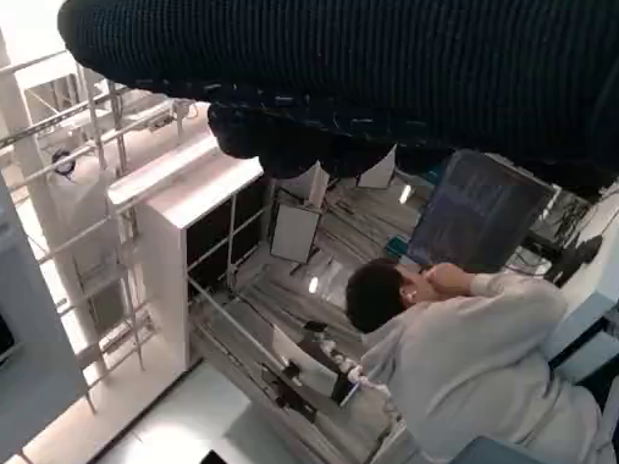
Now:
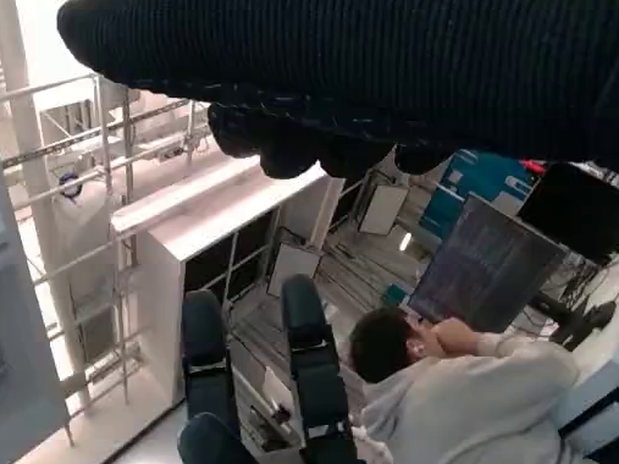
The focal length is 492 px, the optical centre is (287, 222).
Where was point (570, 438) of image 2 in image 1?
[560, 368]
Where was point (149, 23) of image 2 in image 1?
on the gripper
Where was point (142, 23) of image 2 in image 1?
on the gripper
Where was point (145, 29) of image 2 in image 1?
on the gripper
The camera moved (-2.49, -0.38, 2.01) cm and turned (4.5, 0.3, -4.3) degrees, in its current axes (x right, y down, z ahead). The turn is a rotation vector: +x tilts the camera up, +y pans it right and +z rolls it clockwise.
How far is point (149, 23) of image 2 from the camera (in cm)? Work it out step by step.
In image 1: it moves with the camera, so can't triangulate
Depth ≈ 8.0 cm
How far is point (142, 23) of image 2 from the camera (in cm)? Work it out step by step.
In image 1: it moves with the camera, so can't triangulate
Depth ≈ 8.0 cm
